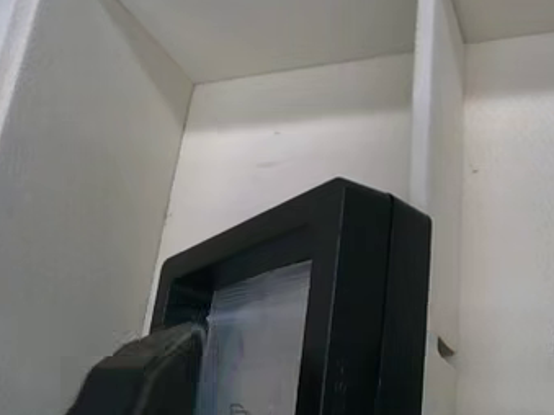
### Distance from camera: which is greater, point x=160, y=388 or the white divider at x=440, y=164?
the white divider at x=440, y=164

### Distance from camera: which is greater, point x=391, y=329 or point x=419, y=95?
point x=419, y=95

### Distance from camera: which is greater, point x=535, y=312 or point x=141, y=113?
point x=141, y=113

### Distance from camera: which is greater, point x=214, y=111 or point x=59, y=304?
point x=214, y=111

